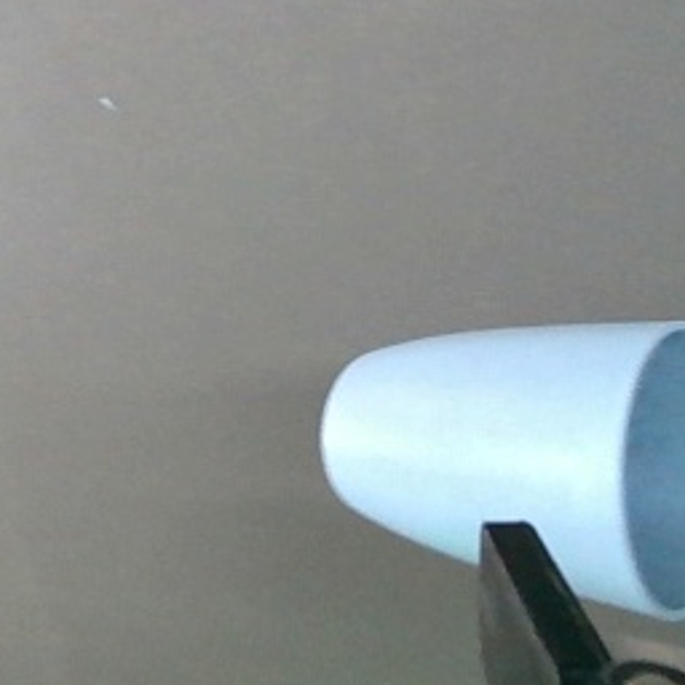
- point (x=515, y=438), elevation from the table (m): 0.067
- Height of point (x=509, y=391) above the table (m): 0.058
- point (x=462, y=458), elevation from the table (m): 0.066
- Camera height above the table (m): 0.310
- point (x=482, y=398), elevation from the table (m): 0.058
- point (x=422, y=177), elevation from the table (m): 0.000
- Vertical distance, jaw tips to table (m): 0.199
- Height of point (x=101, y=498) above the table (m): 0.000
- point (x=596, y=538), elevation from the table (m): 0.076
